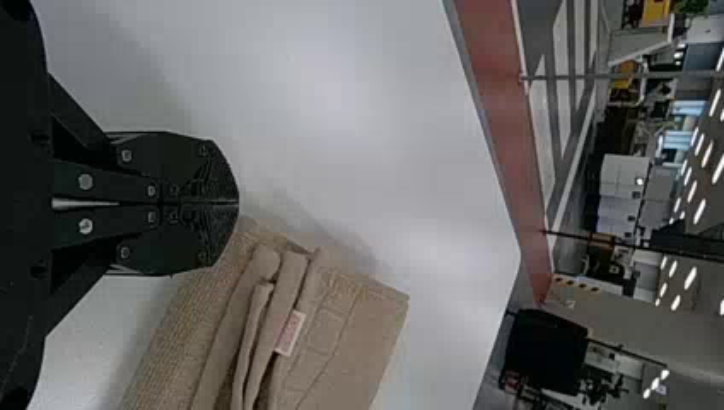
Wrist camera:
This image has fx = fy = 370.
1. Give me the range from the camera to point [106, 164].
11.7 centimeters
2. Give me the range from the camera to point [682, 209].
735.4 centimeters
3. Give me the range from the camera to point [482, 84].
258.4 centimeters
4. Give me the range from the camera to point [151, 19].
17.7 centimeters
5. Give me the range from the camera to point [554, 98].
419.0 centimeters
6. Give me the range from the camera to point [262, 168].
24.4 centimeters
